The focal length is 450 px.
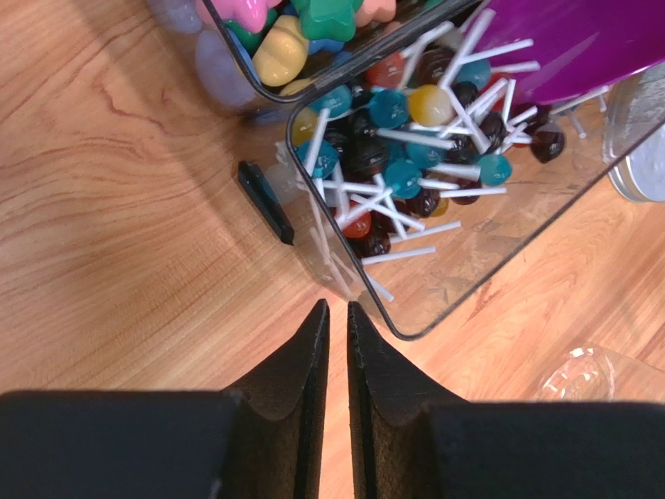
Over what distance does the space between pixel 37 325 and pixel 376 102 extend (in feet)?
0.446

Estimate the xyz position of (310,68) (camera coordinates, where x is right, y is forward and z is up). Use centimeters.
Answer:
(-0.7, 14.2, 5.7)

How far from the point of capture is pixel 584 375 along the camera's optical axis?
0.281m

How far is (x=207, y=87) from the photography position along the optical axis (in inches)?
5.61

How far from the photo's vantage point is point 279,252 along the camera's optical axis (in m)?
0.178

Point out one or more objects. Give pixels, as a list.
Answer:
- tray [470, 275]

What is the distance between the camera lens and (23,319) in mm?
145

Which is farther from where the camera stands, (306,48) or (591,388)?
(591,388)

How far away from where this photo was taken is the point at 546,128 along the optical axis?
205mm

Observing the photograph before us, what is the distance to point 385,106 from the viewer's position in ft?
0.517

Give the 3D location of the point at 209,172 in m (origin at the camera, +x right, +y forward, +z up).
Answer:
(-0.044, 0.161, 0.027)

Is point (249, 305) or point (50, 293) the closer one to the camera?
point (50, 293)

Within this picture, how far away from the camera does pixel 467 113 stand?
0.562 feet

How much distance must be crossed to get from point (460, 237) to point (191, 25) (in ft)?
0.457

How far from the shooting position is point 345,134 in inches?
6.39

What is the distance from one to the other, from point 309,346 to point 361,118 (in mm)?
91

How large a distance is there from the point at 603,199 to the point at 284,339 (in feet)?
0.662

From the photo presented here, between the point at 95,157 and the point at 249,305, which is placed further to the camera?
the point at 249,305
